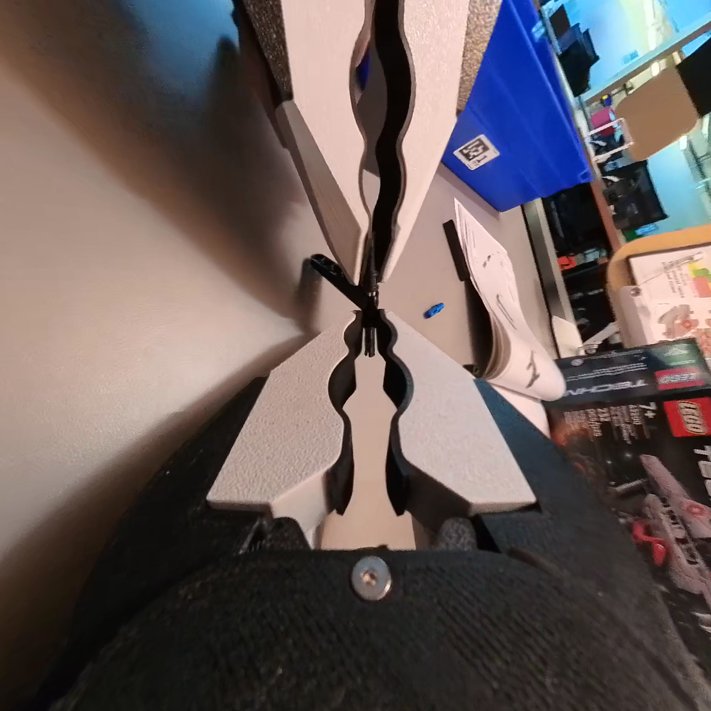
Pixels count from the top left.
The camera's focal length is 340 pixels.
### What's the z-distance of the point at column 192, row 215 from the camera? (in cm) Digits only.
13.2

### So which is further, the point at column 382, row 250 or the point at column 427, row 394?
point at column 382, row 250

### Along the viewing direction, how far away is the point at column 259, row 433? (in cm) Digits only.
7.9

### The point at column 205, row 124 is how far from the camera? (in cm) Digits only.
14.6

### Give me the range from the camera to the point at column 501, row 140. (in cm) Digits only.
29.6

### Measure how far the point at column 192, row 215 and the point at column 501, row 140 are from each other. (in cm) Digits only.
29.4

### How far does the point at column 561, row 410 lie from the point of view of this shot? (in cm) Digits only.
33.7

